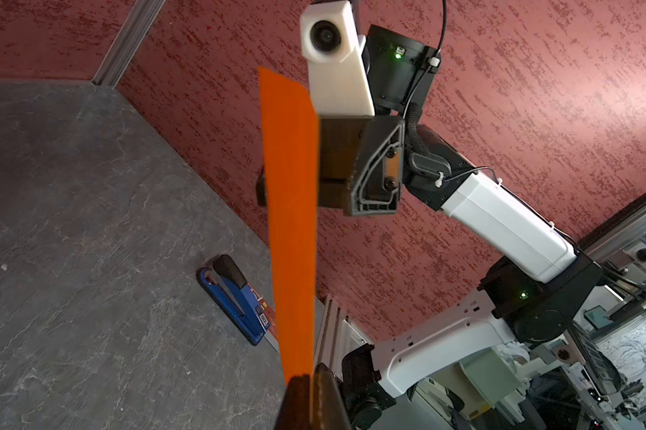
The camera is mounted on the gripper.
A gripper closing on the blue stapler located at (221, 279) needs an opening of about 6.2 centimeters.
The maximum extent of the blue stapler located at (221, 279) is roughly 14.7 centimeters.
